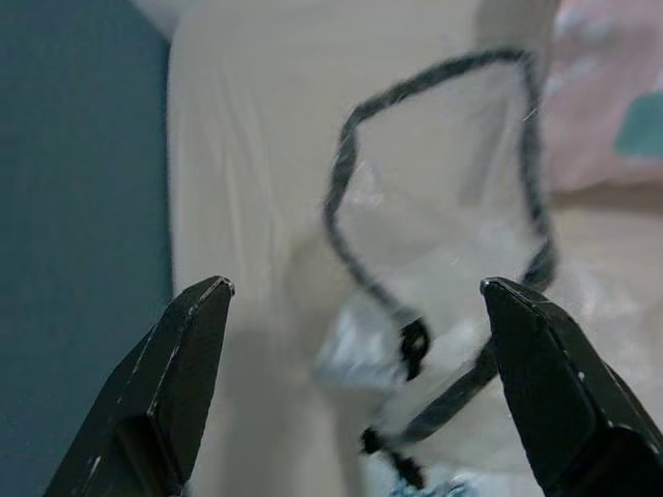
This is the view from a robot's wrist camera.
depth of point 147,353 Roughly 7.6 cm.
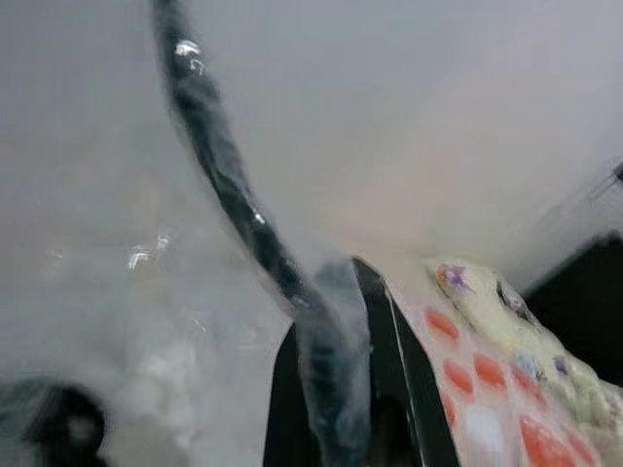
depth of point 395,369 Roughly 7.0 cm.
